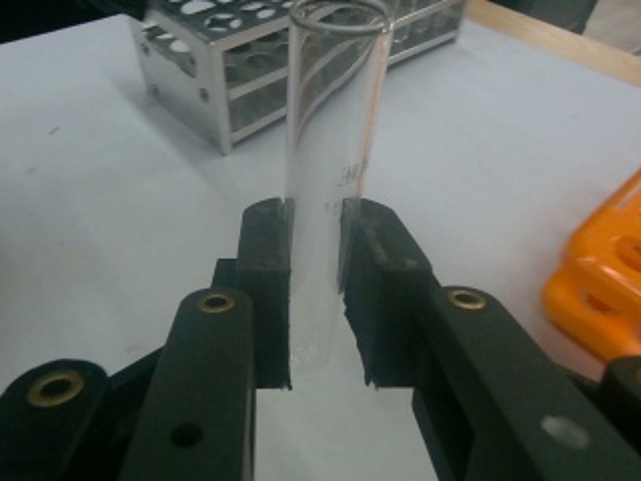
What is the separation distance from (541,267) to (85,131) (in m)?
0.29

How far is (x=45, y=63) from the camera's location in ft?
1.09

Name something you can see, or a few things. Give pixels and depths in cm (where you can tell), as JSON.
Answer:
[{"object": "glass tube", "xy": [331, 191]}, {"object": "metal rack", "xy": [219, 97], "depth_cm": 24.0}]

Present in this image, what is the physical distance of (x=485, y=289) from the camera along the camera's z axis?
0.22 meters

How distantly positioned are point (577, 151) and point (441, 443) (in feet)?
0.91

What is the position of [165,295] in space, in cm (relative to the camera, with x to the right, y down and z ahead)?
(-7.4, 2.6, 20.1)

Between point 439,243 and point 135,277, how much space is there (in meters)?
0.16

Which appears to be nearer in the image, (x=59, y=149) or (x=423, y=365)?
(x=423, y=365)

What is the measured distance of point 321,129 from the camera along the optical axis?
0.239ft

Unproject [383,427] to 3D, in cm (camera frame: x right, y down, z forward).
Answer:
(2.4, 7.2, 17.0)

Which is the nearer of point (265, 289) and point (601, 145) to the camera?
point (265, 289)

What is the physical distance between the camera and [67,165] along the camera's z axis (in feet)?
0.84

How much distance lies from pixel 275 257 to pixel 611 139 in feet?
1.01

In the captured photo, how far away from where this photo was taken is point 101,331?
7.33 inches

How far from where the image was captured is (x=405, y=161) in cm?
27.6

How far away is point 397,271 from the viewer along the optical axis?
0.08 metres

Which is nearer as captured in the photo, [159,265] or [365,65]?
[365,65]

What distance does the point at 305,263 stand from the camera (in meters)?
0.09
